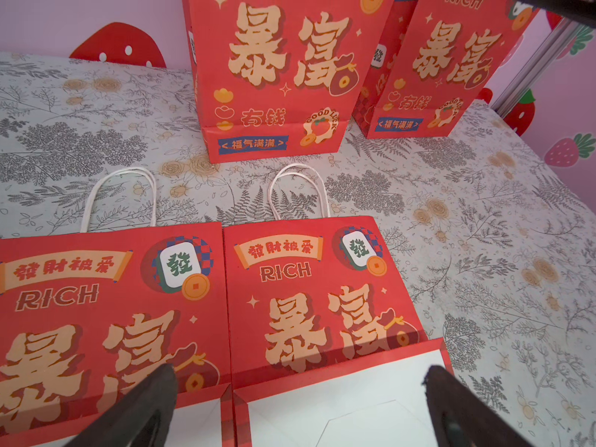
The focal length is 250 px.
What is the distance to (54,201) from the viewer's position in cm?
29.3

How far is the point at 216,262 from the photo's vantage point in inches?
10.78

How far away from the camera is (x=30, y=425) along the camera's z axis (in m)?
0.18

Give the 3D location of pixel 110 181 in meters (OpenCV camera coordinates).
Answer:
(-0.230, -0.047, 0.319)

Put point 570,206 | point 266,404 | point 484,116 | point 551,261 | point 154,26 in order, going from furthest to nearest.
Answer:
point 484,116 → point 570,206 → point 154,26 → point 551,261 → point 266,404

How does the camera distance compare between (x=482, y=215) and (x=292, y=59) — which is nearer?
(x=292, y=59)

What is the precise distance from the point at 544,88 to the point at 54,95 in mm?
985

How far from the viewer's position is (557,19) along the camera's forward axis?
0.55 metres

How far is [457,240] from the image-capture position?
360 mm

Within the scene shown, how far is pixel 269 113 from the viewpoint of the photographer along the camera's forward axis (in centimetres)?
32.8

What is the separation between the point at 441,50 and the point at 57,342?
21.92 inches

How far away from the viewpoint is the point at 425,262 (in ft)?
1.08

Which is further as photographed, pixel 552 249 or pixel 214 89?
pixel 552 249

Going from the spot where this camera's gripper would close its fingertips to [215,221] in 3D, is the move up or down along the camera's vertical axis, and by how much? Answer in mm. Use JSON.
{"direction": "up", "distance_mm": 55}

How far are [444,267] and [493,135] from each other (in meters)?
0.42

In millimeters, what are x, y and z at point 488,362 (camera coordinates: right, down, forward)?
(214, 146, 266)

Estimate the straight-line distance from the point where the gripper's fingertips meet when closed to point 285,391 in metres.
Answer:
0.15

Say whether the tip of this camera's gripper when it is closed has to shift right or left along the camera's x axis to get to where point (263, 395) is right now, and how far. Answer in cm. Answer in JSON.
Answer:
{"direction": "left", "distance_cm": 3.2}

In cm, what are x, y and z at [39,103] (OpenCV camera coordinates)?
(-36.0, -15.7, 37.1)

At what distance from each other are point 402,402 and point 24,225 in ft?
1.36

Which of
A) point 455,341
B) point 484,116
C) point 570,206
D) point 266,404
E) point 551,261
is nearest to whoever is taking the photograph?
point 266,404

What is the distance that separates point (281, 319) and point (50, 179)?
31.1 cm

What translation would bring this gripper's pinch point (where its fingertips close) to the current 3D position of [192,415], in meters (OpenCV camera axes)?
(-0.083, 0.081, 0.093)

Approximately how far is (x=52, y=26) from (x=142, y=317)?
1.432ft

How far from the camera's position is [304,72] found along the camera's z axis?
302mm

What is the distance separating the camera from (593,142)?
51.1 cm
